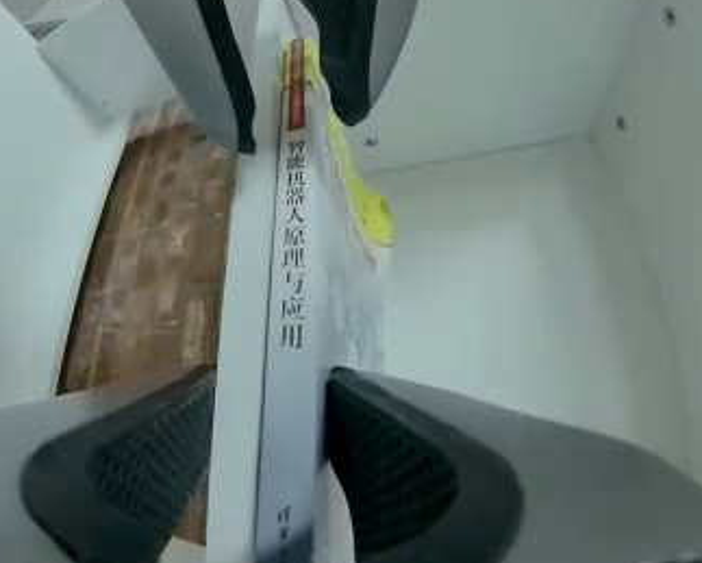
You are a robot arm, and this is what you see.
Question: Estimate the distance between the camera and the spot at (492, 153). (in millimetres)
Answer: 365 mm

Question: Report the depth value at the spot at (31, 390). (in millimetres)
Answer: 366 mm

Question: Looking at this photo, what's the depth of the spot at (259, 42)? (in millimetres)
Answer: 142 mm

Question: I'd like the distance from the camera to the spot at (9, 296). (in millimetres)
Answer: 337 mm

